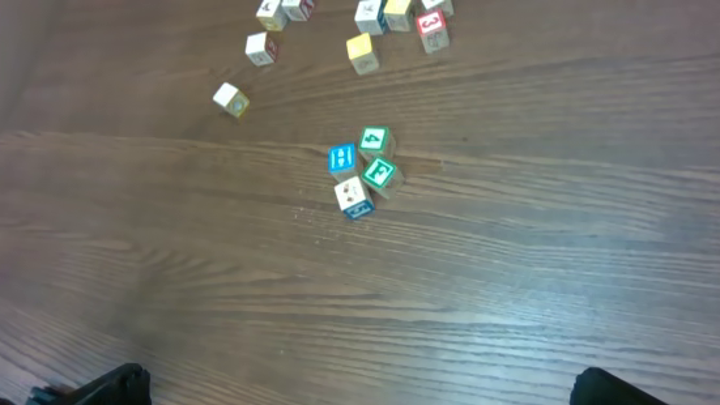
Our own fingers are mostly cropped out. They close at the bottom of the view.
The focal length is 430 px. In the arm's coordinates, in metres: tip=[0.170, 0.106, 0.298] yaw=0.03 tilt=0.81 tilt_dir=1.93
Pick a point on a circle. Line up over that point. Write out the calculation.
Circle: pixel (360, 171)
Spot straight below the gripper: (485, 379)
Error right in the picture ~ -0.119 m
Error up in the picture ~ 0.217 m
Picture right, in the arm's axes = (cos(yaw), sin(yaw)) = (cos(0.03), sin(0.03)) = (1.000, 0.030)
Picture up, in the arm's axes = (-sin(yaw), cos(yaw)) = (-0.030, 1.000)
Move = error right * picture right + error up * picture up = -0.119 * (1.000, 0.030) + 0.217 * (-0.030, 1.000) = (-0.126, 0.213) m
New position = tip + move = (0.170, 0.106) + (-0.126, 0.213) = (0.044, 0.319) m
Distance to move = sqrt((-0.126)**2 + 0.213**2) = 0.247 m
Lined up to begin with (within 0.02 m)? 0.247 >= 0.02, so no
